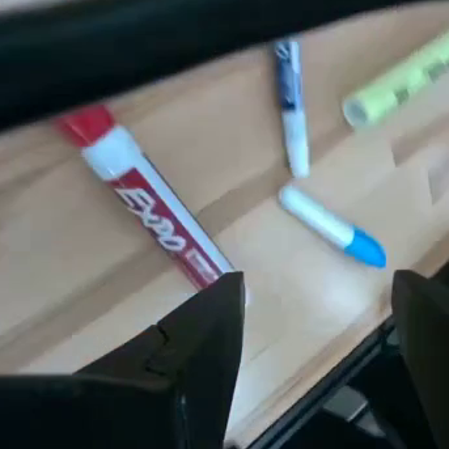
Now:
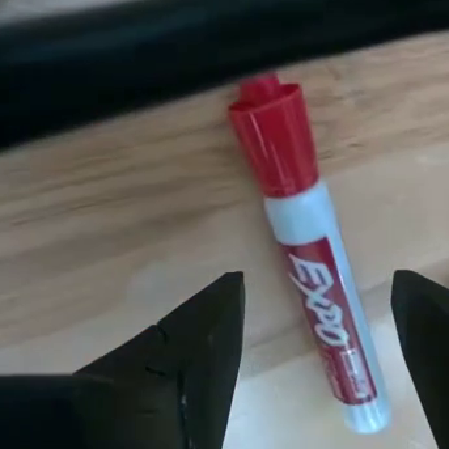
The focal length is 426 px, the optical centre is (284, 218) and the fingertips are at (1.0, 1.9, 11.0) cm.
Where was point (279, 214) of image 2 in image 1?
[93, 158]
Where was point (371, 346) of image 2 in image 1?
[213, 246]
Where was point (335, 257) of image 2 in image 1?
[149, 181]
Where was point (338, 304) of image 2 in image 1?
[166, 217]
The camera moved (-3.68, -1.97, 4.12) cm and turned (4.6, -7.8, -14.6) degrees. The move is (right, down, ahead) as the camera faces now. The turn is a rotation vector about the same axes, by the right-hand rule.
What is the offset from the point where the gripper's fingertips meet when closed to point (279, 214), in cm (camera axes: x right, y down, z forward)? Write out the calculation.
Match in image 1: (93, 158)
Lens distortion: small
With the camera's turn undone = (93, 158) rotated by (-4.6, 7.8, 14.6) degrees = (176, 158)
Shift in x = 176 - 279 = -103 px
Pixels from centre = 176 - 284 = -108 px
Depth = (focal length · move right - pixels from centre · move ahead) / shift = (426 · (-3.68) - (-108) · 4.12) / (-103) = (-1567.68 - (-444.96)) / (-103) = -1122.72 / (-103) = 10.9 cm
Right of the camera = (x - centre x) · depth / focal length = (279 - 284) · 10.9 / 426 = -0.1 cm
Down from the camera = (y - centre y) · depth / focal length = (214 - 218) · 10.9 / 426 = -0.1 cm
Offset = (right, down, depth) - fingertips = (-0.1, -0.1, 10.9) - (1.0, 1.9, 11.0) = (-1.1, -2.0, -0.1) cm
If I closed now, would that point be between the fingertips? no
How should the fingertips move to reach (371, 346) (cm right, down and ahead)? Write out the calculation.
Match in image 1: (213, 246)
Lens distortion: small
With the camera's turn undone = (213, 246) rotated by (-4.6, 7.8, 14.6) degrees = (262, 268)
Shift in x = 262 - 371 = -109 px
Pixels from centre = 262 - 284 = -22 px
Depth = (focal length · move right - pixels from centre · move ahead) / shift = (426 · (-3.68) - (-22) · 4.12) / (-109) = (-1567.68 - (-90.64)) / (-109) = -1477.04 / (-109) = 13.6 cm
Right of the camera = (x - centre x) · depth / focal length = (371 - 284) · 13.6 / 426 = 2.8 cm
Down from the camera = (y - centre y) · depth / focal length = (346 - 218) · 13.6 / 426 = 4.1 cm
Offset = (right, down, depth) - fingertips = (2.8, 4.1, 13.6) - (1.0, 1.9, 11.0) = (1.8, 2.2, 2.6) cm
If I closed now, would that point be between the fingertips? no
